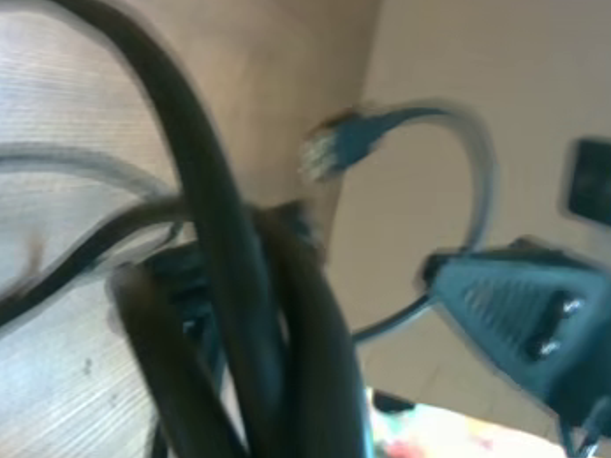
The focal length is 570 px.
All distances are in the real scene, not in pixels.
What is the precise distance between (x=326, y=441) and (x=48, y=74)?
0.27 m

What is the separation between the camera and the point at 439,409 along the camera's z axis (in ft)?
3.23

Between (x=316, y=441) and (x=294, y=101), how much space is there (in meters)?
0.58

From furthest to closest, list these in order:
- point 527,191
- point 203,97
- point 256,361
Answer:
point 527,191, point 203,97, point 256,361

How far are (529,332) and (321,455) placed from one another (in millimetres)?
204

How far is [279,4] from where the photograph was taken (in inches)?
20.43

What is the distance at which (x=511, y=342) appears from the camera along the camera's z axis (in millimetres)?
243

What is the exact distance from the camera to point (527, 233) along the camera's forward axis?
885mm

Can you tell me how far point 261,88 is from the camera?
52.9 centimetres

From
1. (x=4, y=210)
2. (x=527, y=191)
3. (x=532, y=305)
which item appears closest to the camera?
(x=532, y=305)

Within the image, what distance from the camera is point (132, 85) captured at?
346 millimetres

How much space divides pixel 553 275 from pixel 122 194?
0.843 ft

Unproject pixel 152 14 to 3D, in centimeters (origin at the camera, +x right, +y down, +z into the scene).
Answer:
(-9.0, -12.6, 34.6)

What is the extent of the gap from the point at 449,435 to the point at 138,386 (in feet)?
7.78

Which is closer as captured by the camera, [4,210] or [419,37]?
[4,210]

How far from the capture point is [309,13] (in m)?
0.59

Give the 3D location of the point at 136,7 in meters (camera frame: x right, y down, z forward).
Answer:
(-0.095, -0.124, 0.330)

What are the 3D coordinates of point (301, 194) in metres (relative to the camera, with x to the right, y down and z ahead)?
(-0.004, -0.044, 0.743)

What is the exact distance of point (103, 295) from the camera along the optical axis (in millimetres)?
370

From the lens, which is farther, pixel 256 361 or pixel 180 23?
pixel 180 23

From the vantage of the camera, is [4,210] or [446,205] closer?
[4,210]

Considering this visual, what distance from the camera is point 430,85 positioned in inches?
35.45

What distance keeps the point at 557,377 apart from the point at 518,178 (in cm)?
68.6
